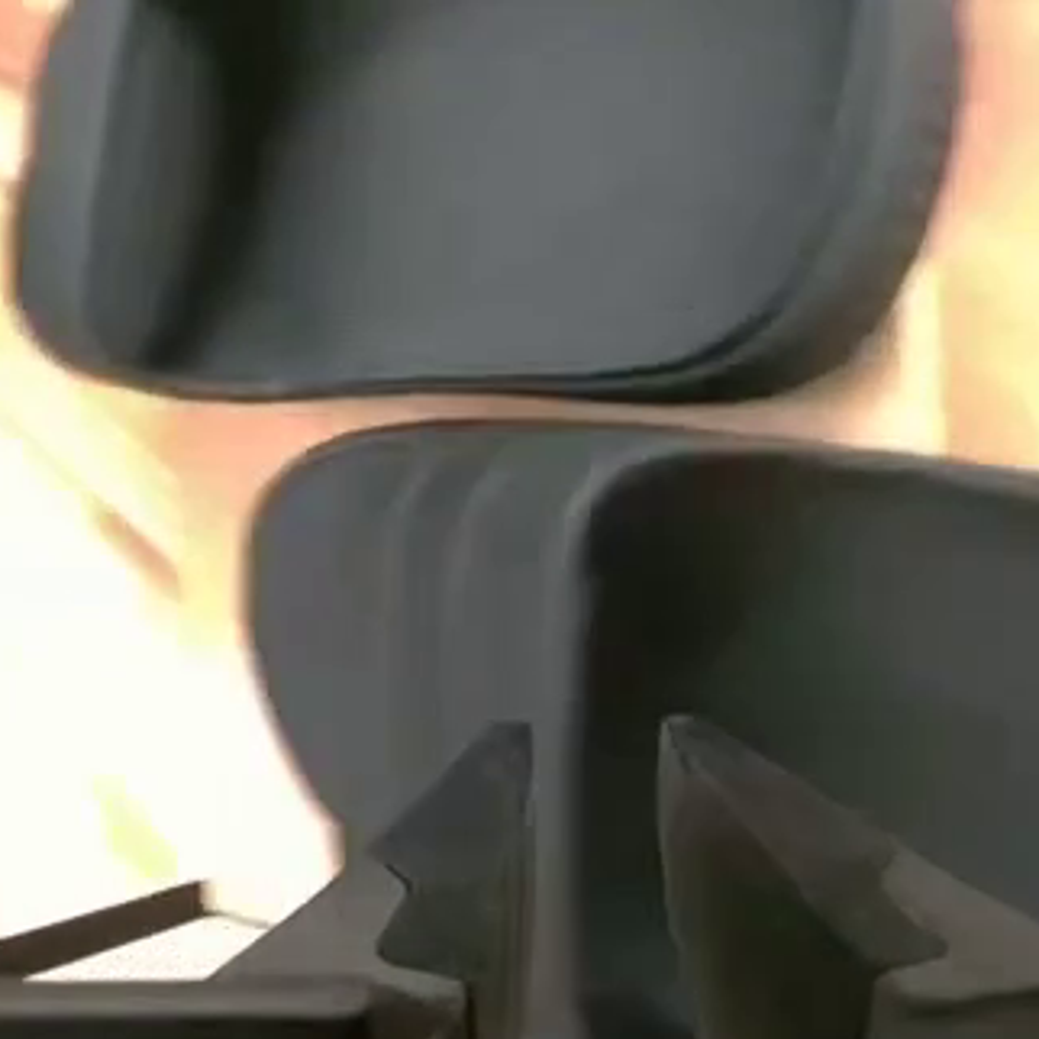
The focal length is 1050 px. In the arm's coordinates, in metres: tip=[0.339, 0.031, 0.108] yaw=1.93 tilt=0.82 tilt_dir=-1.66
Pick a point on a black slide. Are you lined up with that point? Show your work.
Black slide: pixel (575, 198)
Going straight down, the gripper lands at: (998, 668)
Offset right in the picture ≈ -0.037 m
Offset up in the picture ≈ 0.076 m
Picture right, in the arm's axes = (cos(yaw), sin(yaw)) = (cos(1.93), sin(1.93)) = (-0.352, 0.936)
Picture up, in the arm's axes = (-sin(yaw), cos(yaw)) = (-0.936, -0.352)
Move = offset right × picture right + offset up × picture up = -0.037 × (-0.352, 0.936) + 0.076 × (-0.936, -0.352) = (-0.058, -0.061) m
New position = tip + move = (0.339, 0.031) + (-0.058, -0.061) = (0.281, -0.030) m
Length of the move = √((-0.058)² + (-0.061)²) = 0.084 m
Lined up (within 0.02 m)? 0.084 ≥ 0.02, so no
